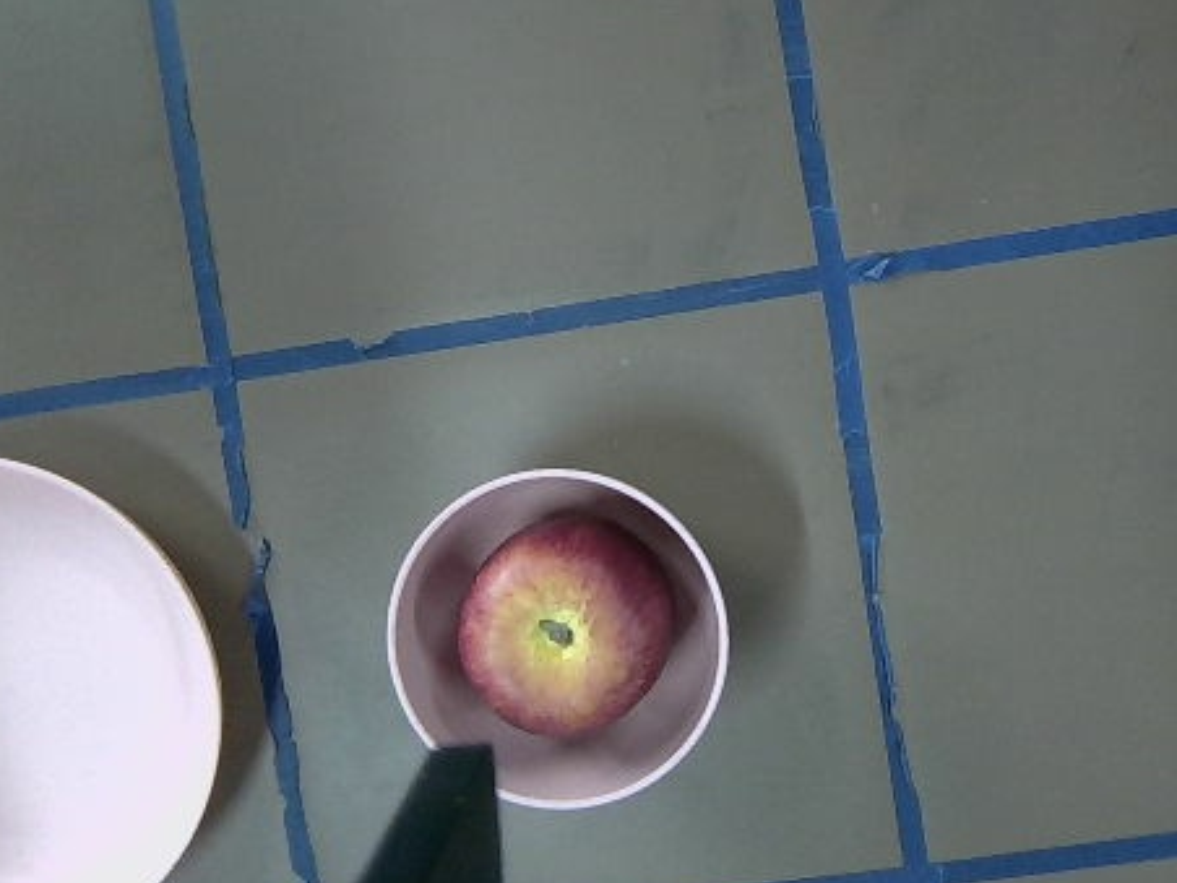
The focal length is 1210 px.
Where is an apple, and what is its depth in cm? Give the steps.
Position in the image: (568, 608)
Edge pixels: (490, 702), (644, 548)
Size in the image = √((644 − 490)² + (702 − 548)²) = 218 px
True size ≈ 7.3 cm
Distance = focal length × true size / size in the image = 1210 × 7.3 / 218 = 40.5 cm
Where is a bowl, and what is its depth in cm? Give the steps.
Position in the image: (545, 772)
Edge pixels: (417, 537), (700, 733)
Size in the image = √((700 − 417)² + (733 − 537)²) = 344 px
True size ≈ 12.0 cm
Distance = focal length × true size / size in the image = 1210 × 12.0 / 344 = 42.2 cm
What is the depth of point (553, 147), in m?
0.464
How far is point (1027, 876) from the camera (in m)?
0.471
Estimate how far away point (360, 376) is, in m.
0.473
